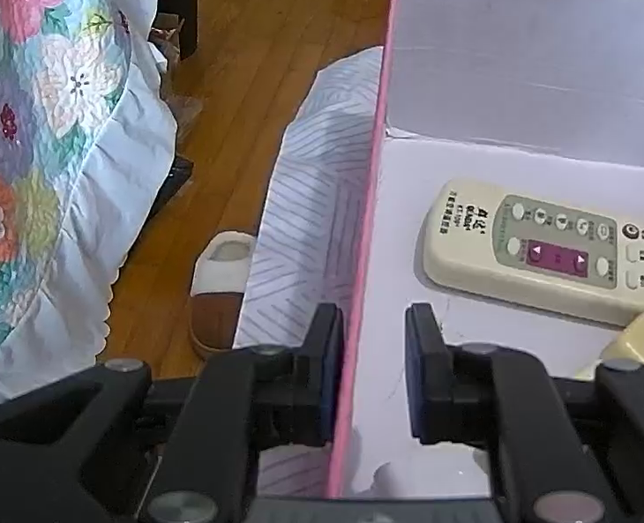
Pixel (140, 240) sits 1.20 metres from the camera.
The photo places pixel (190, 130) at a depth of 1.42 metres.
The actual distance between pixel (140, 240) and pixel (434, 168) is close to 0.98 metres.
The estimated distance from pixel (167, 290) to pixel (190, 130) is 0.44 metres.
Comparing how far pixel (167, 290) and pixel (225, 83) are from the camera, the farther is pixel (225, 83).
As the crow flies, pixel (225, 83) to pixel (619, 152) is 1.35 metres.
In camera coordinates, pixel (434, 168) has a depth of 0.30 metres.
